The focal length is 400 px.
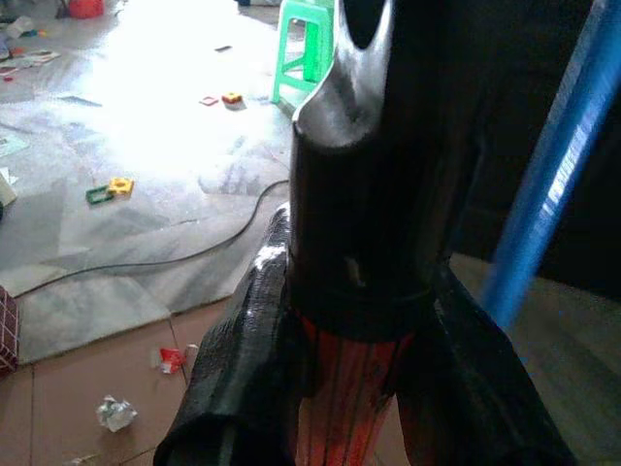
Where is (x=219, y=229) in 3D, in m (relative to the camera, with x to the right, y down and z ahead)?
(-0.274, -0.004, 1.143)

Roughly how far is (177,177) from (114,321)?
0.557 m

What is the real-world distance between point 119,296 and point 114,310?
0.039m

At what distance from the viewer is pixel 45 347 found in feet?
2.803

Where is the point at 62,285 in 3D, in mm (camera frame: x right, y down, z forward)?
(-622, 135, 973)

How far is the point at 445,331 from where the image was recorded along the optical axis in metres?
0.062

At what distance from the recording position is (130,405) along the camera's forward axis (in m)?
0.774

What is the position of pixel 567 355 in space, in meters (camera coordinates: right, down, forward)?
(0.562, 0.279, 0.888)

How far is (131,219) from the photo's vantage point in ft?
3.786

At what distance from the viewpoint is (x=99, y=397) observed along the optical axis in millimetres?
783

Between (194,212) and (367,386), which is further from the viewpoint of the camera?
(194,212)

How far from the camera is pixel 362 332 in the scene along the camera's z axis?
0.062 m

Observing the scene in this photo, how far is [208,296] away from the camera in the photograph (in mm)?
974

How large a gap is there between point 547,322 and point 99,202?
50.08 inches

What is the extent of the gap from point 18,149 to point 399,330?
67.36 inches

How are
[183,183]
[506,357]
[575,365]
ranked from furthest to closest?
[183,183]
[575,365]
[506,357]

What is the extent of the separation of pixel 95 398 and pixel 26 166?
0.928m

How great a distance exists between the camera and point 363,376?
6.9 cm

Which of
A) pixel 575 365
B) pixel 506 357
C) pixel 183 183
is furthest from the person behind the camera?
pixel 183 183

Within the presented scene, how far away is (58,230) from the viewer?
3.640 ft

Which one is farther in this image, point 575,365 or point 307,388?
point 575,365

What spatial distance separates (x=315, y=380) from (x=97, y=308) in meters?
1.013

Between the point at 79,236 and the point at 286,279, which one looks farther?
the point at 79,236
